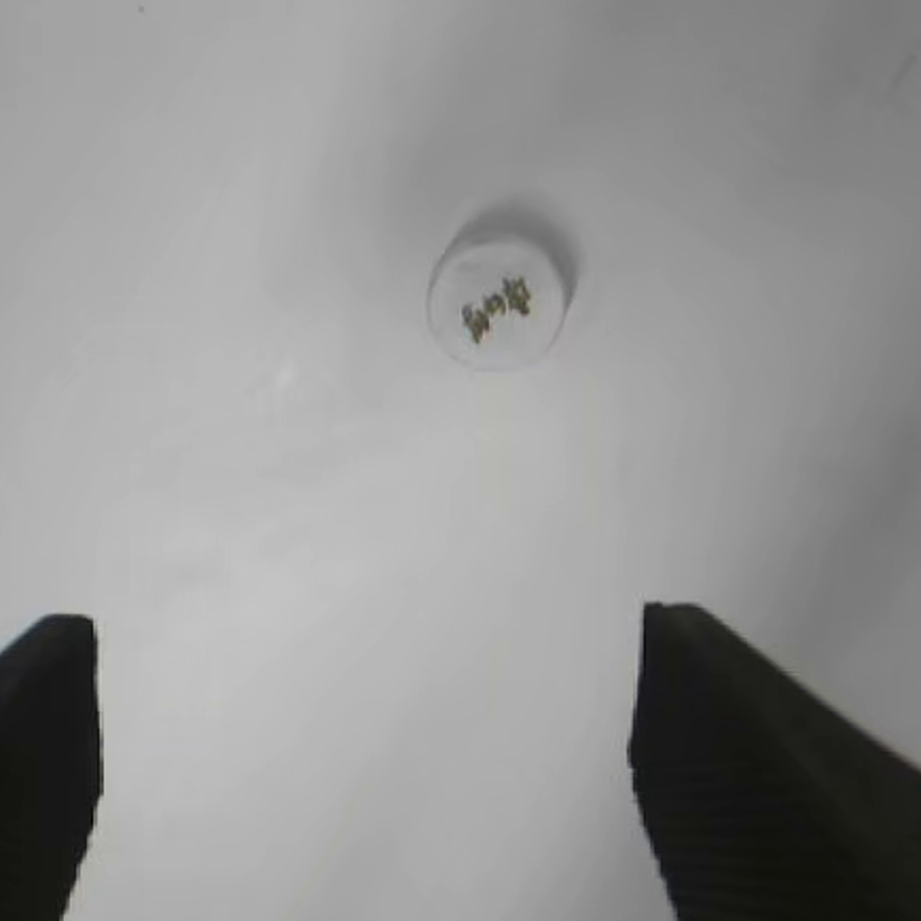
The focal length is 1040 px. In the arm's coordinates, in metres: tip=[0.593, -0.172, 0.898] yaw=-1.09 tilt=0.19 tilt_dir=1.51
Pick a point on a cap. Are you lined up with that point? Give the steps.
Cap: pixel (498, 310)
Going straight down, the gripper lands at: (446, 406)
Error right in the picture ~ 0.011 m
Error up in the picture ~ 0.026 m
Picture right, in the arm's axes = (cos(yaw), sin(yaw)) = (cos(-1.09), sin(-1.09)) = (0.462, -0.887)
Picture up, in the arm's axes = (-sin(yaw), cos(yaw)) = (0.887, 0.462)
Move = error right * picture right + error up * picture up = 0.011 * (0.462, -0.887) + 0.026 * (0.887, 0.462) = (0.028, 0.002) m
Goal = tip + move = (0.593, -0.172) + (0.028, 0.002) = (0.621, -0.170) m
Length of the move = sqrt(0.028**2 + 0.002**2) = 0.028 m
Lined up (within 0.02 m)? 0.028 >= 0.02, so no
